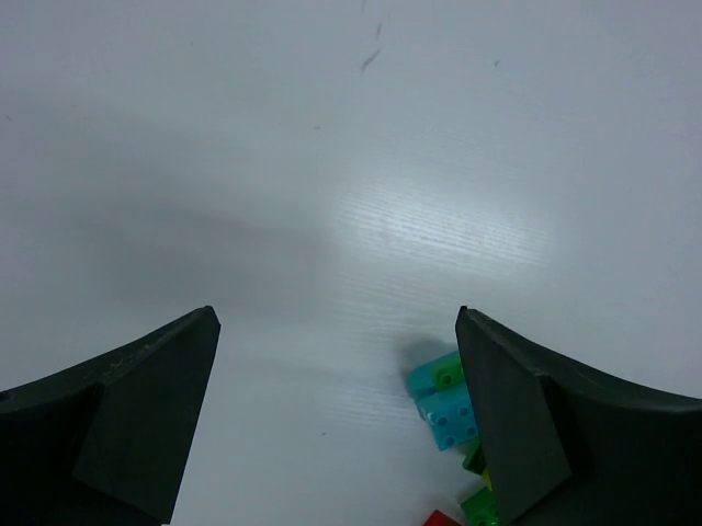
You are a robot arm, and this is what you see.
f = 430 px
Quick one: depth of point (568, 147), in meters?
around 0.341 m
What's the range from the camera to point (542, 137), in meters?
around 0.337 m
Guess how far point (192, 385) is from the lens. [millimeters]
around 128 mm
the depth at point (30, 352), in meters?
around 0.307 m
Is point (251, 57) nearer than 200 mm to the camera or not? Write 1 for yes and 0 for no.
0
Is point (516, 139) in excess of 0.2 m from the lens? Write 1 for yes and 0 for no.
1
